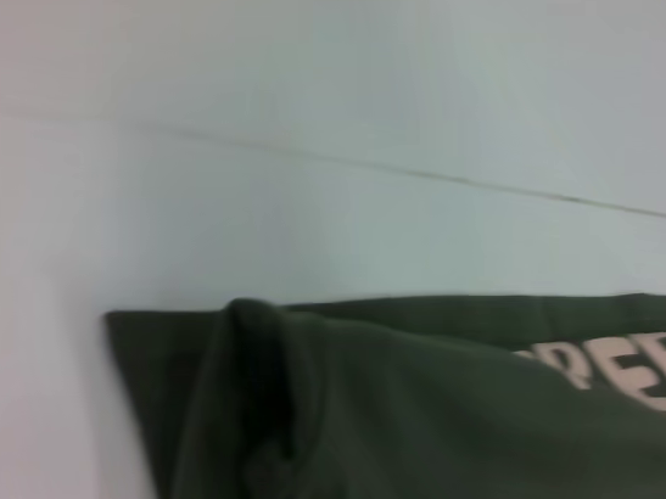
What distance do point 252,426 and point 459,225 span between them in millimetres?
215

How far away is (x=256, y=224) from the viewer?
340 mm

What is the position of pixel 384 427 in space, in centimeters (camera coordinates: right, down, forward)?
(1.8, 6.2, 26.0)

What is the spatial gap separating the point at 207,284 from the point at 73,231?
0.057 m

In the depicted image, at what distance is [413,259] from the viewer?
1.272 feet

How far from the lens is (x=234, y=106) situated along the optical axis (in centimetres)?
37.6

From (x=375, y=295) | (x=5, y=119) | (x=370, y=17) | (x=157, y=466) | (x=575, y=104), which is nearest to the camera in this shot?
(x=157, y=466)

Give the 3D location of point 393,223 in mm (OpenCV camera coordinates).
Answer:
(32, -14, 395)

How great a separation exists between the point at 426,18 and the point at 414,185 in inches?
6.88

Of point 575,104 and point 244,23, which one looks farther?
point 575,104

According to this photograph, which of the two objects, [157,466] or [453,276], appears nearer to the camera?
[157,466]

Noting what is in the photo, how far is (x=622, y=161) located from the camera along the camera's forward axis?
23.00 inches

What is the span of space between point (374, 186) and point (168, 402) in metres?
0.186

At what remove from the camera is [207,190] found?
334mm

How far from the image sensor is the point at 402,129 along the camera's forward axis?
0.448 meters

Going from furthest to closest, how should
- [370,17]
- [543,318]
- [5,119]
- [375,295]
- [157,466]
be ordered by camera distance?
[370,17], [543,318], [375,295], [5,119], [157,466]

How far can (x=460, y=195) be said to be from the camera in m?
0.444

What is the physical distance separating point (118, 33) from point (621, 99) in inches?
17.88

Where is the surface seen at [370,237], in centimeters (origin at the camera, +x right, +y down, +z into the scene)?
(1.9, -0.6, 37.9)

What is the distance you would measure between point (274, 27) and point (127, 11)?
0.093 meters

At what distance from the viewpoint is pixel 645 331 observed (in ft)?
1.461

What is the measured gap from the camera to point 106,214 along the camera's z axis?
297 millimetres
